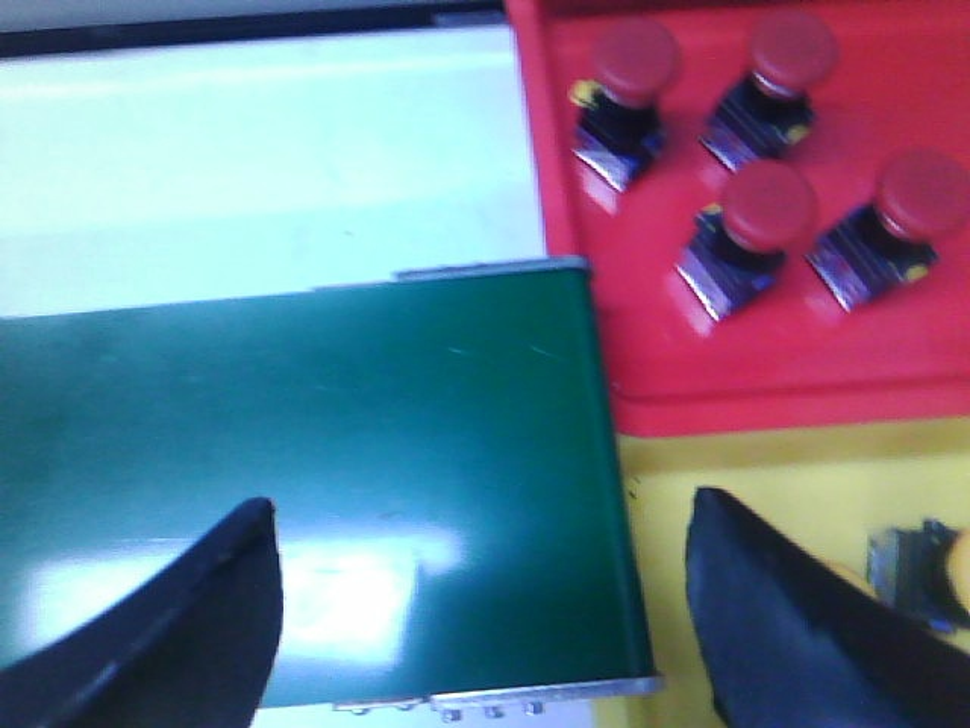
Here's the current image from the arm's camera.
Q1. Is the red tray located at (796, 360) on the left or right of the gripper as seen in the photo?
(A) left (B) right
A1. (B) right

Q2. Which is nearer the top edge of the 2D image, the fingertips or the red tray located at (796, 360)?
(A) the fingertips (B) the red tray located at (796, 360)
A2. (B) the red tray located at (796, 360)

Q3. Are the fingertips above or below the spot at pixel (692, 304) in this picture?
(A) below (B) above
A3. (A) below

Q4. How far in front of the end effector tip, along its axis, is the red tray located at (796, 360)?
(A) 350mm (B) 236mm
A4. (B) 236mm

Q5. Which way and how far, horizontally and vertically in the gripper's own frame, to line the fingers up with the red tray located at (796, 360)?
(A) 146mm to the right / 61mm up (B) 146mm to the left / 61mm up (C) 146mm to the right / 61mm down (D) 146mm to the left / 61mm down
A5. (C) 146mm to the right / 61mm down

